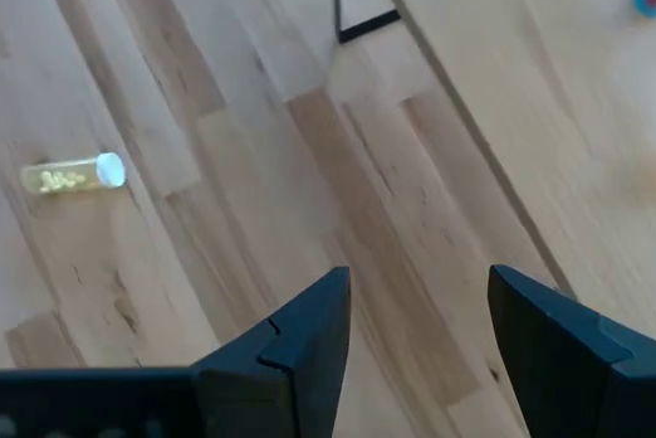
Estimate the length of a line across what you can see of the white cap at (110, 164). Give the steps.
Real size ~ 2.7 cm
Endpoints: (110, 152), (110, 188)
Apparent size = 188 - 152 = 36 px
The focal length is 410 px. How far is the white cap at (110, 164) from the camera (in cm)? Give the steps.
Distance from the camera = focal length * real size / apparent size = 410 * 2.7 / 36 = 30.8 cm
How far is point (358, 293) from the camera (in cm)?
33.2
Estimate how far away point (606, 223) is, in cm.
20.9
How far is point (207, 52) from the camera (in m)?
0.35
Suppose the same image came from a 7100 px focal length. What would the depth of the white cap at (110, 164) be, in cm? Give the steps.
Distance from the camera = focal length * real size / apparent size = 7100 * 2.7 / 36 = 532.5 cm
